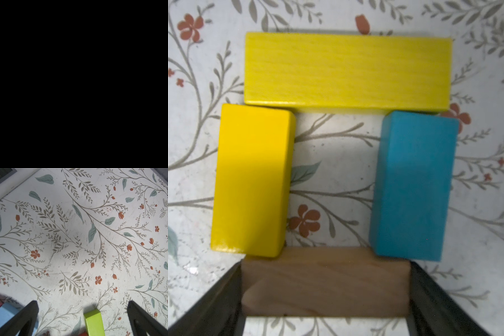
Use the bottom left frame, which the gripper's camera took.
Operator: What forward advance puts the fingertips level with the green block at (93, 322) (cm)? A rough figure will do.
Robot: 3
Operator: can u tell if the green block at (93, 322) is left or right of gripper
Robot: right
